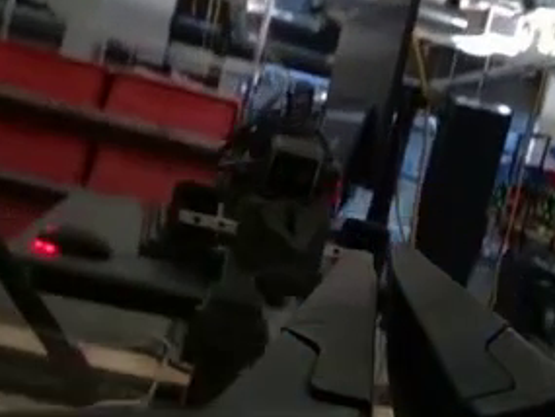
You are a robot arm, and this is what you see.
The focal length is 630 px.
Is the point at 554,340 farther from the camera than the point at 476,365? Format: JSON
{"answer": true}
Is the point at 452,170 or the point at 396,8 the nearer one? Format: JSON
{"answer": "point at 396,8"}
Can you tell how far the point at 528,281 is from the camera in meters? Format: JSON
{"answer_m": 4.88}
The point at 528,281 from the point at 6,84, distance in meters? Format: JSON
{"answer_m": 3.96}
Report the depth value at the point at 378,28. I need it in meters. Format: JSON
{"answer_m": 1.18}
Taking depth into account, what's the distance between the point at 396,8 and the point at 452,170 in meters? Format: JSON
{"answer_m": 3.01}
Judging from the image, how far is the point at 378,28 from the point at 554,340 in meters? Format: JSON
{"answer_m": 4.30}
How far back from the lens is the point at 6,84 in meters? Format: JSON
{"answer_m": 2.60}
